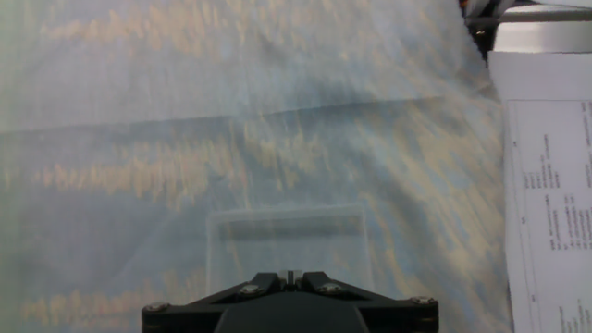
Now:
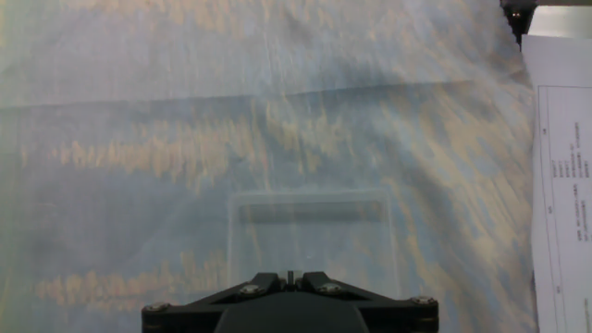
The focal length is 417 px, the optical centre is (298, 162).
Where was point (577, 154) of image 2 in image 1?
[548, 165]
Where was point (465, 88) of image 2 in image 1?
[436, 103]
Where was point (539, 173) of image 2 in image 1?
[511, 184]
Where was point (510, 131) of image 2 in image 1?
[480, 144]
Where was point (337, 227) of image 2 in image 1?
[315, 242]
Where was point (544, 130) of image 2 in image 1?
[514, 143]
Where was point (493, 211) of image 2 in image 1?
[466, 222]
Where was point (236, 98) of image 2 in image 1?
[215, 119]
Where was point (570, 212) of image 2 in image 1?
[542, 221]
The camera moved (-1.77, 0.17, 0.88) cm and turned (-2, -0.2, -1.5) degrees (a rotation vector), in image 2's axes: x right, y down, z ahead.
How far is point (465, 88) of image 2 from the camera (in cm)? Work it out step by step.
Same point in image 1: (436, 103)
Lens distortion: small
Without the rotation = (436, 103) rotated by (2, 0.2, 1.5) degrees = (440, 92)
Parallax in x = 440 - 465 = -25 px
Pixels from centre = 440 - 298 = 142 px
Depth = (focal length * move right - pixels from centre * move ahead) / parallax = (417 * (-1.77) - 142 * 0.88) / (-25) = (-738.09 - 124.96) / (-25) = -863.05 / (-25) = 34.5 cm
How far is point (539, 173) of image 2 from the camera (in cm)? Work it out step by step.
Same point in image 1: (511, 184)
Lens distortion: small
Without the rotation = (511, 184) rotated by (2, 0.2, 1.5) degrees = (512, 175)
Parallax in x = 512 - 539 = -27 px
Pixels from centre = 512 - 298 = 214 px
Depth = (focal length * move right - pixels from centre * move ahead) / parallax = (417 * (-1.77) - 214 * 0.88) / (-27) = (-738.09 - 188.32) / (-27) = -926.41 / (-27) = 34.3 cm
